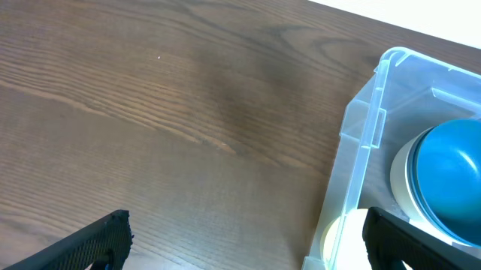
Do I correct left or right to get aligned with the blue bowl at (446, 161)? Right.
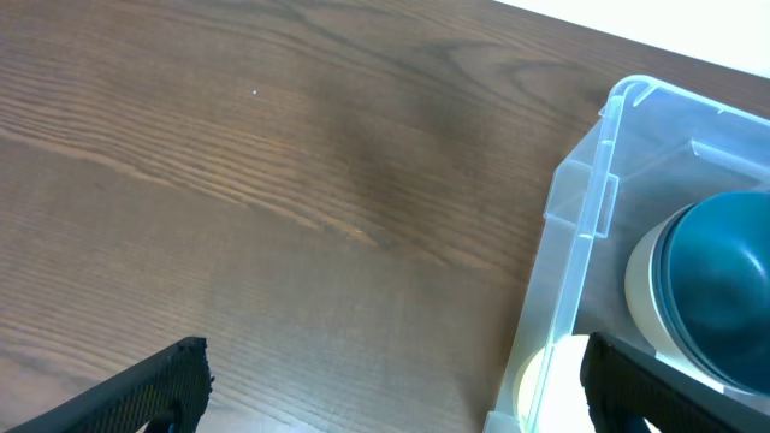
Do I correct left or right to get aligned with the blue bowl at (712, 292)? Right.
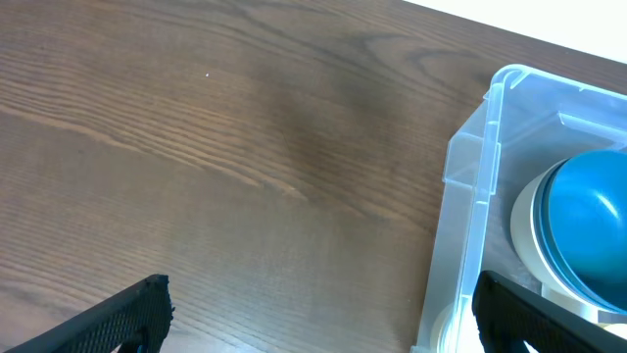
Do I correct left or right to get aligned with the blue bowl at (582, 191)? Right.
